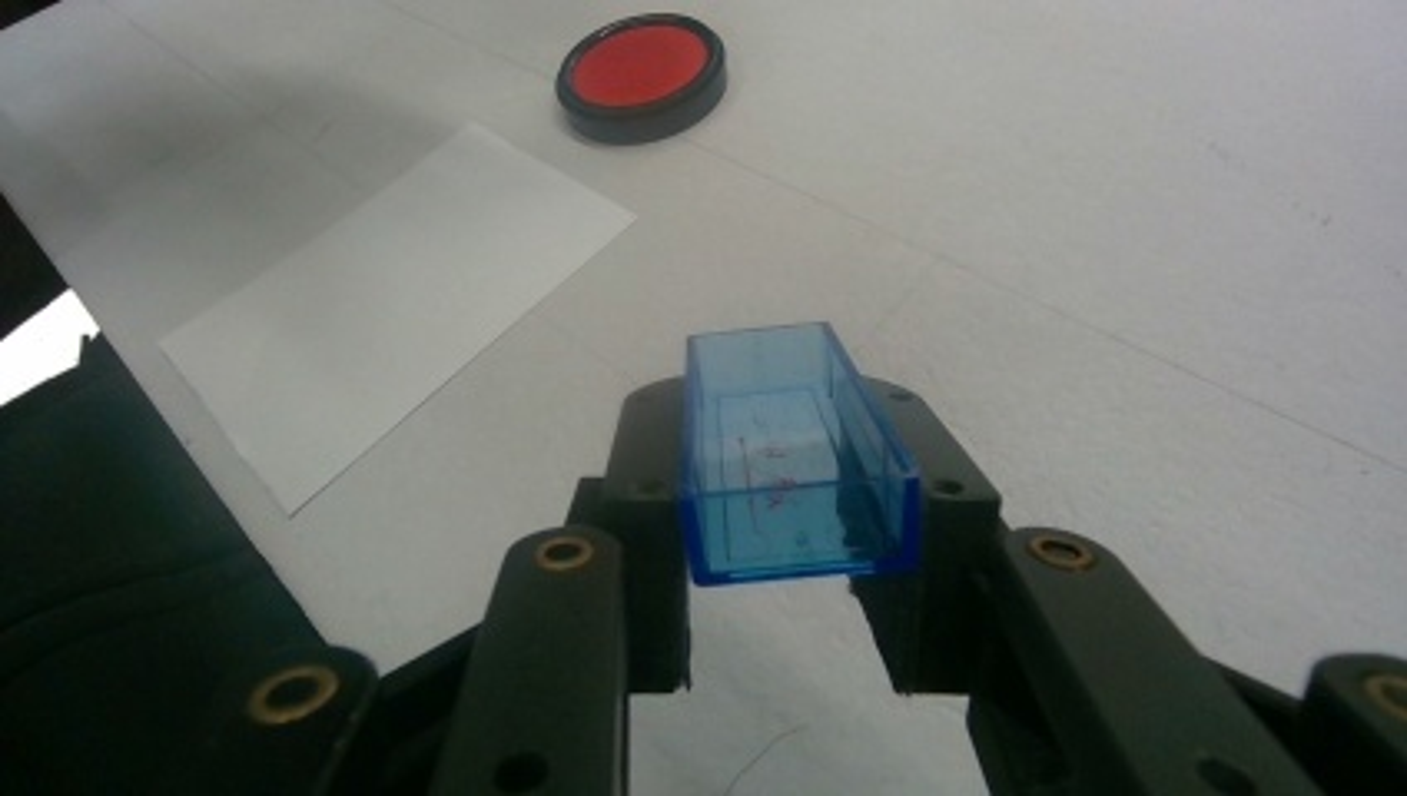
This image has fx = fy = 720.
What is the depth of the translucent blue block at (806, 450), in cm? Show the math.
Real span ≈ 2.4 cm
Edge pixels: (684, 459), (900, 444)
Span in pixels = √((900 - 684)² + (459 - 444)²) = 217 px
Distance from the camera = focal length · real span / span in pixels = 720 · 2.4 / 217 = 8.0 cm
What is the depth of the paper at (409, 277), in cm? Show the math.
Real span ≈ 14.5 cm
Edge pixels: (224, 429), (545, 167)
Span in pixels = √((545 - 224)² + (429 - 167)²) = 414 px
Distance from the camera = focal length · real span / span in pixels = 720 · 14.5 / 414 = 25.2 cm
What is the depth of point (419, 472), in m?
0.213
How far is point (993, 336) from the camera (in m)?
0.204
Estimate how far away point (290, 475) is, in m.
0.220
